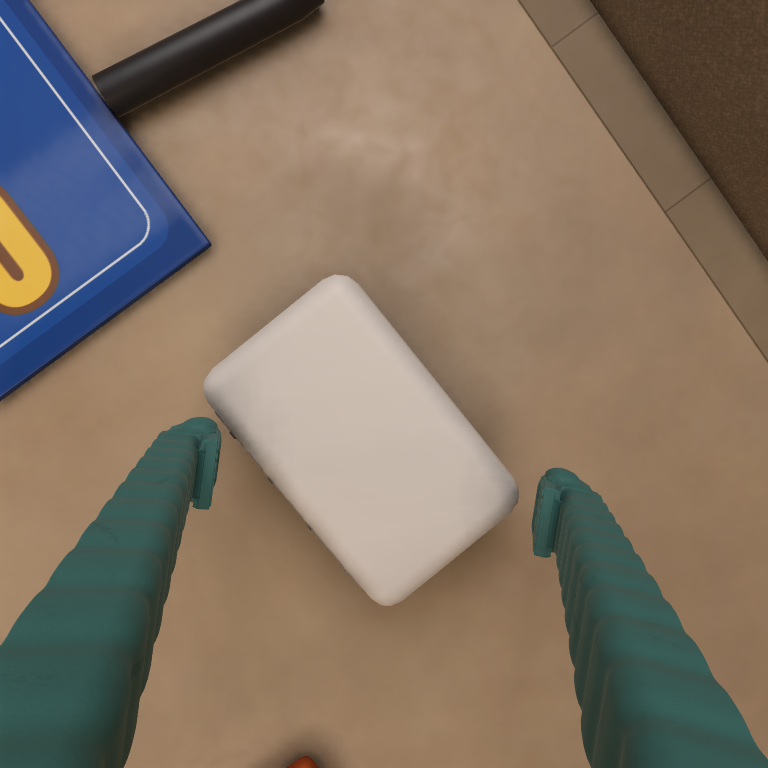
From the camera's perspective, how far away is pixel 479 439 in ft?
0.98

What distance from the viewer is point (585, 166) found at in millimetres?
369

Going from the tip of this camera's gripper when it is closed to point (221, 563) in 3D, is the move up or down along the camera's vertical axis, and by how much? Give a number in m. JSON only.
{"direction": "down", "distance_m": 0.079}

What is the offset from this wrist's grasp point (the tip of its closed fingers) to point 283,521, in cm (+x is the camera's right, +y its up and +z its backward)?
(-7.3, -4.6, -7.3)

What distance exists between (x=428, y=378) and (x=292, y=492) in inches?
4.25

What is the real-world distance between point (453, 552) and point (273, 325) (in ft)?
0.58

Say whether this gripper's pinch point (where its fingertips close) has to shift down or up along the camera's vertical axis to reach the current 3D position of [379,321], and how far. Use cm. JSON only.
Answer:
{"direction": "up", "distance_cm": 9.7}

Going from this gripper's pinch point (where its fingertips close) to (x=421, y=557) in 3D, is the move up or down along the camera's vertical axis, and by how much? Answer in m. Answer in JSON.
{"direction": "down", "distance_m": 0.047}

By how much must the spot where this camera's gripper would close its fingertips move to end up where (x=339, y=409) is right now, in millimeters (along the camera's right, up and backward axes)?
(-23, 44, 8)

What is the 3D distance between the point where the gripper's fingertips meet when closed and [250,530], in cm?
13.3

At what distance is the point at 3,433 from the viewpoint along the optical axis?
361 mm

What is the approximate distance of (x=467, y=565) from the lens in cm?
37.6

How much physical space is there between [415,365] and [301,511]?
0.11 m

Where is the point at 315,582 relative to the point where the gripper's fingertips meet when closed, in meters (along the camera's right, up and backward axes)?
(-0.049, -0.094, -0.076)

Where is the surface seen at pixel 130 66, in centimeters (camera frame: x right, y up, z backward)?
(-17.3, 21.7, -32.9)

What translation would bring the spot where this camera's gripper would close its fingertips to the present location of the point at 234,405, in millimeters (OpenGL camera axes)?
(-85, 46, 10)

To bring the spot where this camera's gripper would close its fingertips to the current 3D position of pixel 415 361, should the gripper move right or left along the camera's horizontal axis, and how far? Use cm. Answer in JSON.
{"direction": "right", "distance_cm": 2.3}

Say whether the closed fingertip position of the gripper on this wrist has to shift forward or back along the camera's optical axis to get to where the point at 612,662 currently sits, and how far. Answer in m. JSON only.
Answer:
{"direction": "back", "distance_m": 0.191}

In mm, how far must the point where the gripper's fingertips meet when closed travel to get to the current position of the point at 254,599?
162

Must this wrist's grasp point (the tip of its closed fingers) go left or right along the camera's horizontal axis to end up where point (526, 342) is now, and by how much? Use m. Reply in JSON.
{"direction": "right", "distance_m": 0.114}
